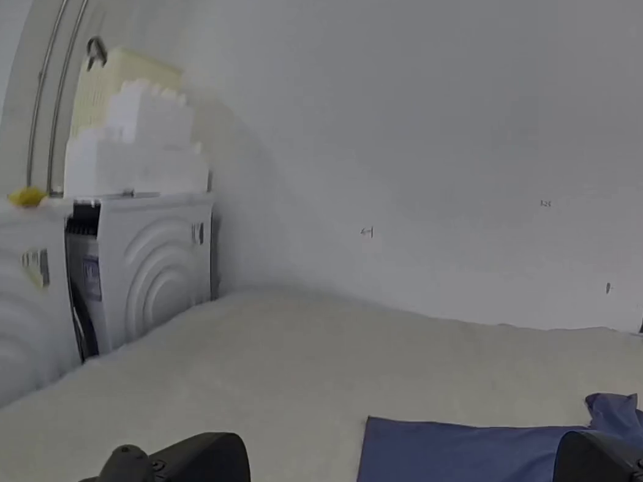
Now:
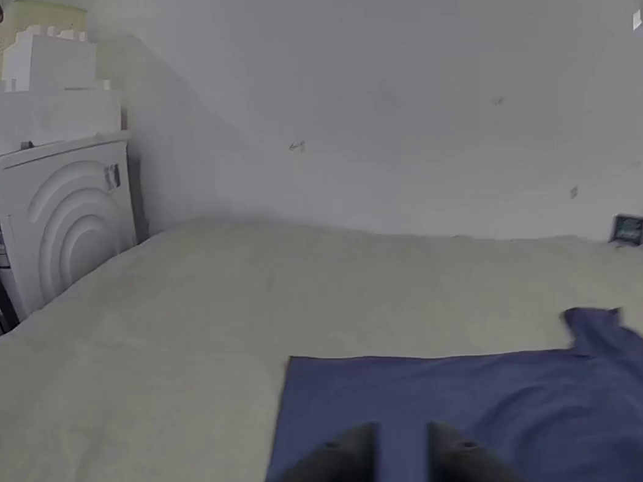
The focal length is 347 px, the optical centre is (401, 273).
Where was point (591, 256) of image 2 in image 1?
[620, 347]
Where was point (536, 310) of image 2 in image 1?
[564, 393]
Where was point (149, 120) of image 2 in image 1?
[232, 186]
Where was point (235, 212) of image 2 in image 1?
[303, 282]
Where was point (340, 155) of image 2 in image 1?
[403, 243]
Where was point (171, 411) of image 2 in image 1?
[271, 447]
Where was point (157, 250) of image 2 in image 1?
[238, 307]
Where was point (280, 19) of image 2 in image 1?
[359, 114]
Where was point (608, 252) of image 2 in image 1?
[636, 343]
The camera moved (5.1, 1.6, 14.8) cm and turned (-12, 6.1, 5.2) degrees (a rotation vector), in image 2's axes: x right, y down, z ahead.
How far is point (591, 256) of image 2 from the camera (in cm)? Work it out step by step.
In image 1: (620, 347)
Lens distortion: too large to triangulate
Depth ≈ 100.5 cm
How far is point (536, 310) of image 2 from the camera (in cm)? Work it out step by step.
In image 1: (564, 393)
Lens distortion: too large to triangulate
Depth ≈ 65.5 cm
